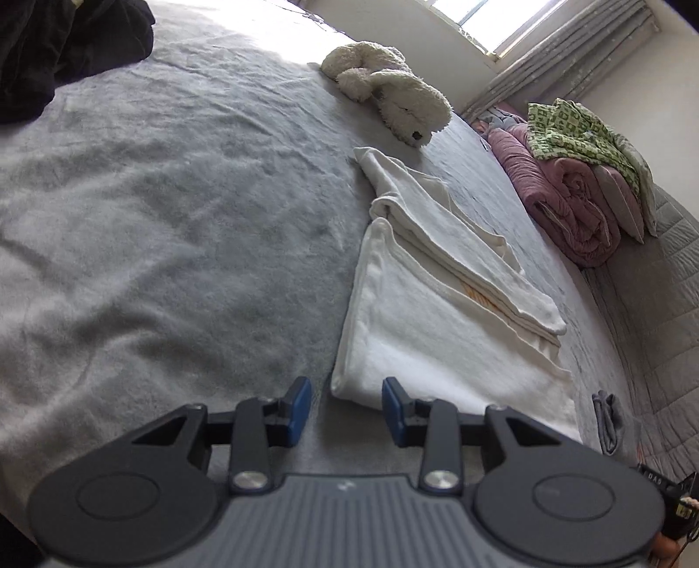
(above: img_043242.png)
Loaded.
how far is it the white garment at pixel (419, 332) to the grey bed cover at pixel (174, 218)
About 182 millimeters
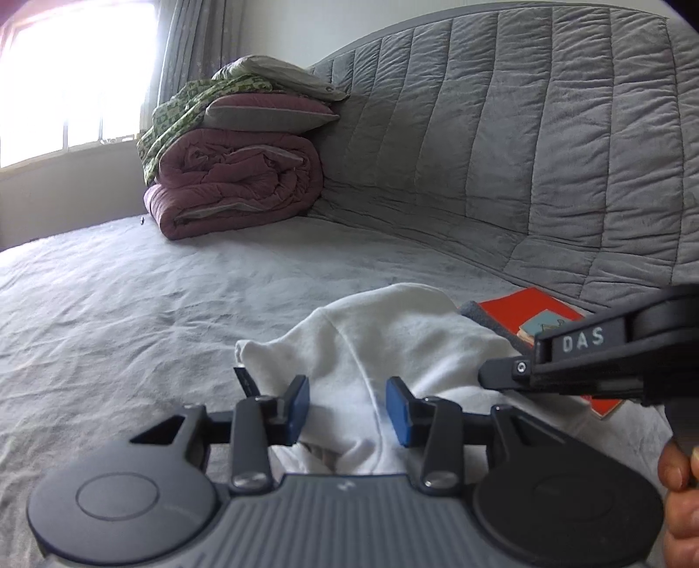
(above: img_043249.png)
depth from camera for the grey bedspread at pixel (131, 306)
About 392 millimeters
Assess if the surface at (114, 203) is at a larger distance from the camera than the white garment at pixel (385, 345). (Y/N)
Y
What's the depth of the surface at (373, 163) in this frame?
About 798 millimeters
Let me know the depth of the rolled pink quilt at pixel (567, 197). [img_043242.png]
About 937 millimeters
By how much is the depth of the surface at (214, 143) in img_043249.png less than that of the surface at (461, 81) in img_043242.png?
1147 millimeters
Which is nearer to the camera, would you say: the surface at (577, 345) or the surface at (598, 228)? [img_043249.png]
The surface at (577, 345)
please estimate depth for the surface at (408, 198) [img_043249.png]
About 725 millimeters
